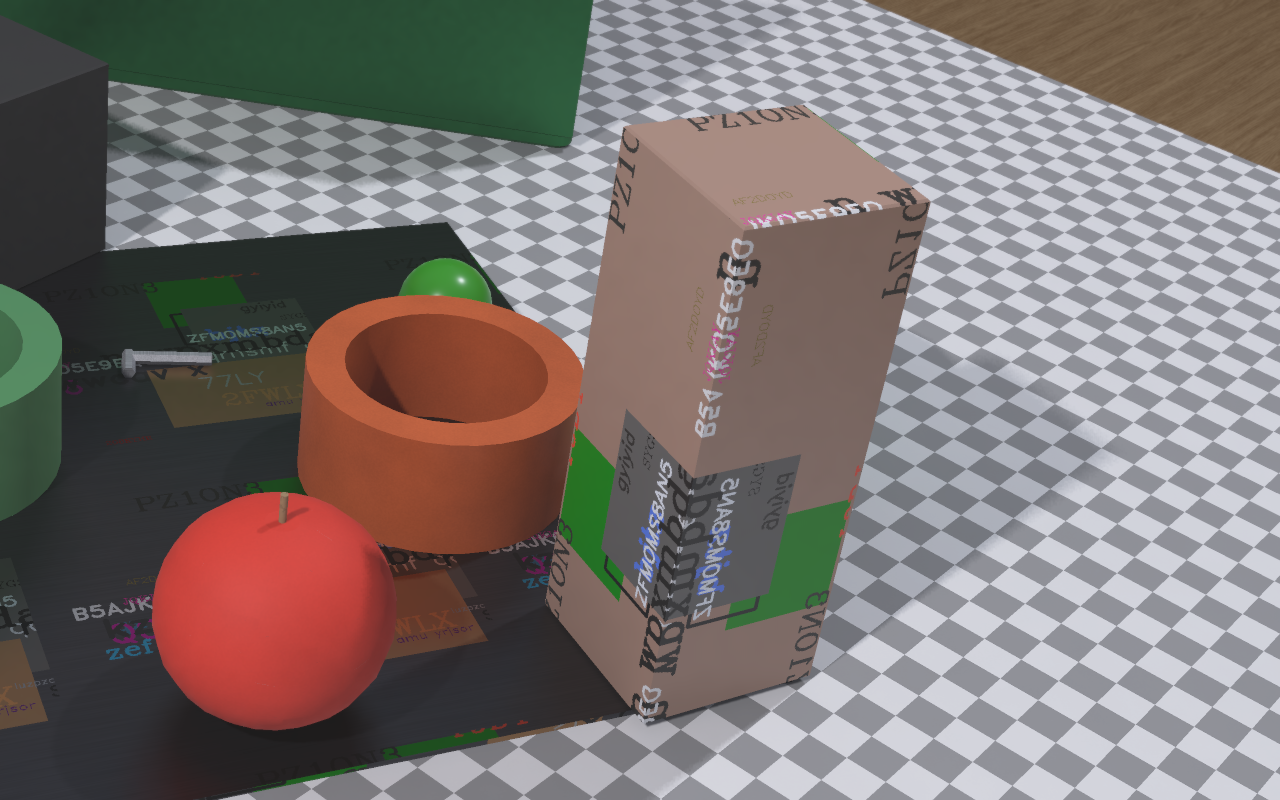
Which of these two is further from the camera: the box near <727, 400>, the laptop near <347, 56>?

laptop

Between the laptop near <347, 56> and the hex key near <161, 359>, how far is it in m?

0.255

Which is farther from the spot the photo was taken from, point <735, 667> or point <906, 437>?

point <906, 437>

